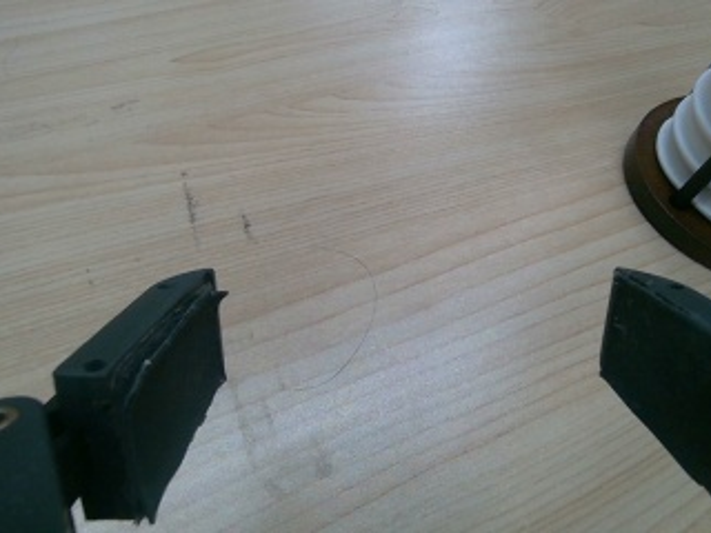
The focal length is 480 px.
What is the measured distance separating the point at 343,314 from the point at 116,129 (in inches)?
5.72

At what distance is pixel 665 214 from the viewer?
20.3cm

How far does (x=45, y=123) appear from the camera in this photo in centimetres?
23.2

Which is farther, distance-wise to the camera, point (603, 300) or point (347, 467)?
point (603, 300)

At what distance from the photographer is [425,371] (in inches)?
6.83

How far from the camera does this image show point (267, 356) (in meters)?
0.175

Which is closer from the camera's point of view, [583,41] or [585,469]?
[585,469]

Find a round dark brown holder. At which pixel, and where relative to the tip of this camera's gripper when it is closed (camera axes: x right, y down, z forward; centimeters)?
(658, 189), offset (12.1, -4.1, 9.4)

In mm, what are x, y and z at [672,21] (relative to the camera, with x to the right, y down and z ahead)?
(196, -152, 293)

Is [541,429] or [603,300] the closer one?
[541,429]

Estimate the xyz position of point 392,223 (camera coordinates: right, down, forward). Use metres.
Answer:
(0.016, -0.019, 0.207)

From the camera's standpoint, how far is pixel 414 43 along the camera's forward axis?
27.2 cm

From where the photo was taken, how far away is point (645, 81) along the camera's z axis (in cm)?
26.3

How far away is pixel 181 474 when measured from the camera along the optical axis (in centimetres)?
15.4

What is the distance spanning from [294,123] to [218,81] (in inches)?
2.00

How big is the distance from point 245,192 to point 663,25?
0.901 ft

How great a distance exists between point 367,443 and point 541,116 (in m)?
0.184

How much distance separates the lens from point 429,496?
0.152 meters
